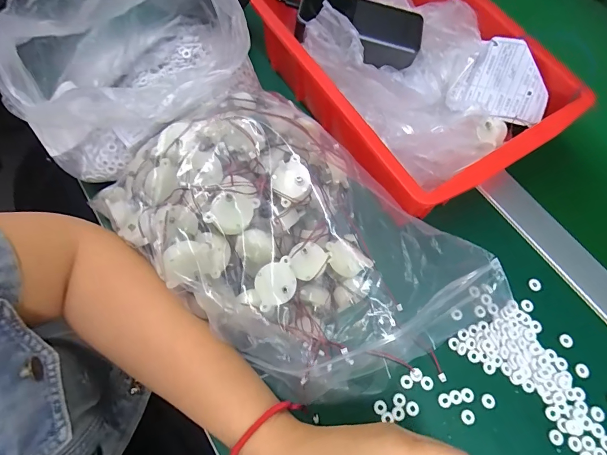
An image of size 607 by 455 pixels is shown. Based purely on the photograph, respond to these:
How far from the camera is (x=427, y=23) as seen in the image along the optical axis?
0.382m

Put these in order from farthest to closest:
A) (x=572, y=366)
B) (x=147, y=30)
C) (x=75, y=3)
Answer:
(x=147, y=30)
(x=572, y=366)
(x=75, y=3)

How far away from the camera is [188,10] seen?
370 mm

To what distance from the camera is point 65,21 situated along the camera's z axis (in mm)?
246

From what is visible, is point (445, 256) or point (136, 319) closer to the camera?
point (136, 319)

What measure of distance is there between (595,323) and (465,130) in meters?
0.216

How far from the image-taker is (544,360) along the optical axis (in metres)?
0.326

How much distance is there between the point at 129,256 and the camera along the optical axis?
0.972 ft

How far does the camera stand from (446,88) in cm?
37.2

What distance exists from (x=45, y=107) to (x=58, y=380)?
9.02 inches

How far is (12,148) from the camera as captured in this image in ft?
3.676

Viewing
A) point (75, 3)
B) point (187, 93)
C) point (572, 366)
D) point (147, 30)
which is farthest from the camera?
point (147, 30)

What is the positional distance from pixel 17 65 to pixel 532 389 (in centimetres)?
53.4

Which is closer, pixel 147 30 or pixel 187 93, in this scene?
pixel 187 93

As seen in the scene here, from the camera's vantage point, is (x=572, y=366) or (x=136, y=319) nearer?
(x=136, y=319)

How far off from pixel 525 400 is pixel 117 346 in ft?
1.107

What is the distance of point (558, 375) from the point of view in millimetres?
323

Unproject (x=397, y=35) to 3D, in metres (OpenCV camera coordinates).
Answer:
(0.094, -0.193, 0.361)

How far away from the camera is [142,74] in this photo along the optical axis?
376 mm

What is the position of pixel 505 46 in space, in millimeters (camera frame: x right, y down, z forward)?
(196, -176, 351)

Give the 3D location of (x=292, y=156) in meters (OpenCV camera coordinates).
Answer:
(-0.010, -0.059, 0.301)

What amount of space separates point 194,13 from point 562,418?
511 mm

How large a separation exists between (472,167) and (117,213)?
0.305 metres
